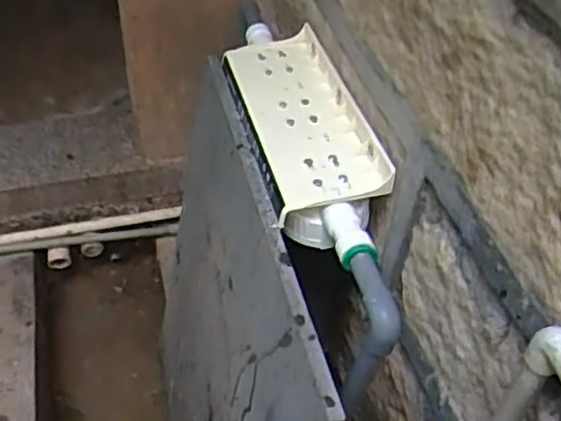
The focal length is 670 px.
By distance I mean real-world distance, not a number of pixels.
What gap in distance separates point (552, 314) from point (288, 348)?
278 mm

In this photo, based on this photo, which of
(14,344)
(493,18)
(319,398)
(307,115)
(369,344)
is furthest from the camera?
(14,344)

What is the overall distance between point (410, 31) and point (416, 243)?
0.22 meters

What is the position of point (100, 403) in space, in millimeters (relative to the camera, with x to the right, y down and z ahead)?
(-383, 410, 1405)

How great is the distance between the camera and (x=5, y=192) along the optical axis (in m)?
1.46

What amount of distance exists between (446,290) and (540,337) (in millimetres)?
192

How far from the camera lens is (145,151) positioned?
1535mm

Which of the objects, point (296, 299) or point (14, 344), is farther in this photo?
point (14, 344)

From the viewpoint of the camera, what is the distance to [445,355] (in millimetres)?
702

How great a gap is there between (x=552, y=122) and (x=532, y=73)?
0.04m

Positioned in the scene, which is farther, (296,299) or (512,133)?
(296,299)

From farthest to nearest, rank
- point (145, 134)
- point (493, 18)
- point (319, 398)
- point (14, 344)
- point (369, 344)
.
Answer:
point (145, 134), point (14, 344), point (369, 344), point (319, 398), point (493, 18)

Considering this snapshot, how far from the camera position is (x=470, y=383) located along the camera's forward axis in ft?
2.15

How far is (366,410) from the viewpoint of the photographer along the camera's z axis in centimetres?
100.5

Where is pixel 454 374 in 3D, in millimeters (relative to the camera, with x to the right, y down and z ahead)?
(176, 166, 686)

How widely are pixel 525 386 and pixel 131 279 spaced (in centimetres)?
127.9

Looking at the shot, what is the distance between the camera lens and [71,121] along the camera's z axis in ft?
5.40

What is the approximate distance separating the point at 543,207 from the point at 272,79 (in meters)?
0.49

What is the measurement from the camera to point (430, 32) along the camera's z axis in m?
0.62

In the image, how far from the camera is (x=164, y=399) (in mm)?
1383

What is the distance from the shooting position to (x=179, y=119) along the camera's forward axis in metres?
1.45

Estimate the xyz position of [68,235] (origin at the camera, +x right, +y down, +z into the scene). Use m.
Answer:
(-0.497, 0.058, 1.551)

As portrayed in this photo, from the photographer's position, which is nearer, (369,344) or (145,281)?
(369,344)
